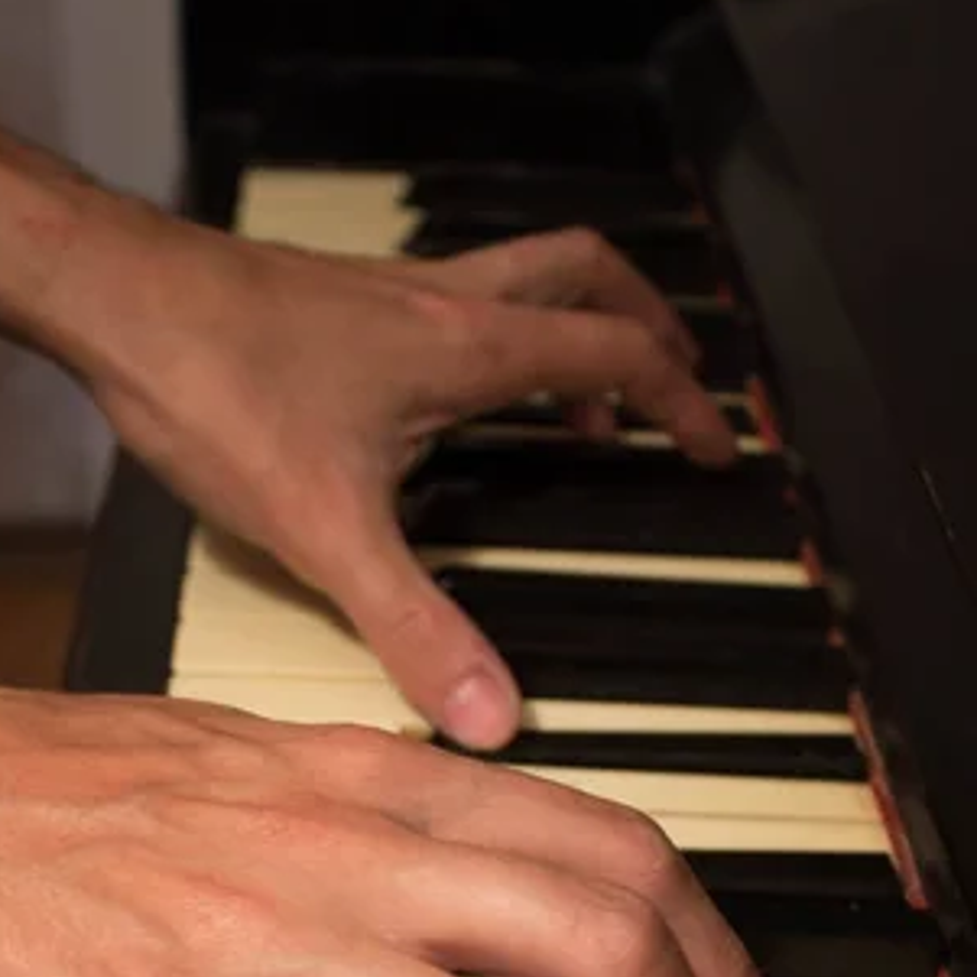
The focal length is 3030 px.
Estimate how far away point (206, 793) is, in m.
0.556
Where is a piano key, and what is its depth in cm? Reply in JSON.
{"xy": [533, 709], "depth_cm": 63.8}
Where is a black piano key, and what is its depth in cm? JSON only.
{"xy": [602, 501], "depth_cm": 69.2}
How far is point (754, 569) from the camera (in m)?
0.679
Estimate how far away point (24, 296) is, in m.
0.685
